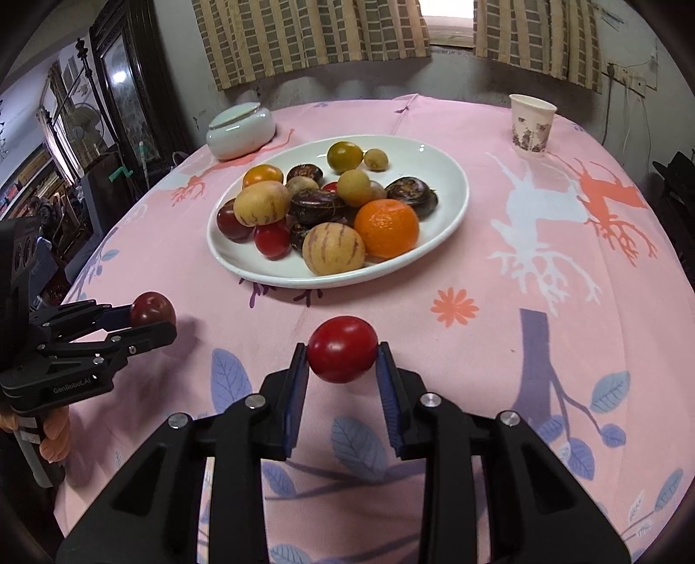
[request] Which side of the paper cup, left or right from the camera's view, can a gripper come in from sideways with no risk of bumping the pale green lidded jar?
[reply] right
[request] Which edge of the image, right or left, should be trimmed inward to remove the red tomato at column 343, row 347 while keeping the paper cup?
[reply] left
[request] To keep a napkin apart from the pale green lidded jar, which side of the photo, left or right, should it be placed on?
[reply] right
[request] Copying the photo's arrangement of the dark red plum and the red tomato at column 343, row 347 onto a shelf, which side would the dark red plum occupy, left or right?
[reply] left
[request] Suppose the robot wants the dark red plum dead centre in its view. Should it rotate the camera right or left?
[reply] left
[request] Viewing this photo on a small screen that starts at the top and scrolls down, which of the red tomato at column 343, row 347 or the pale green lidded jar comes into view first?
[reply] the pale green lidded jar
